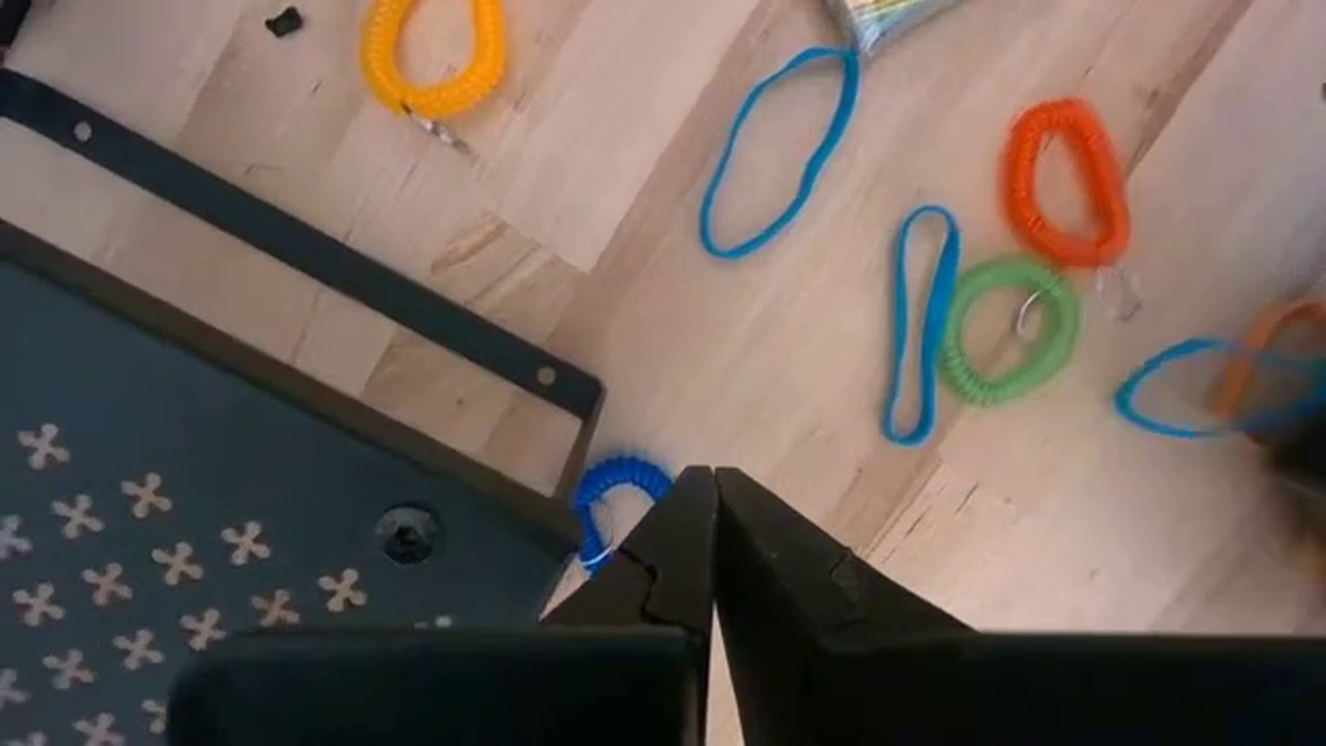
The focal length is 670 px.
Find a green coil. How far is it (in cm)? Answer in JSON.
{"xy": [1016, 270], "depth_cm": 22.9}
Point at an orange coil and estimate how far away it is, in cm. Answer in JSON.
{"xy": [1065, 117], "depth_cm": 22.0}
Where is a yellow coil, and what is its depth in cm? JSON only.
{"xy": [452, 96], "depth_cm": 21.3}
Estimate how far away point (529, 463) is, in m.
0.24
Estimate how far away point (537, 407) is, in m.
0.24
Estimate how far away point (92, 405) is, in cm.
9.7
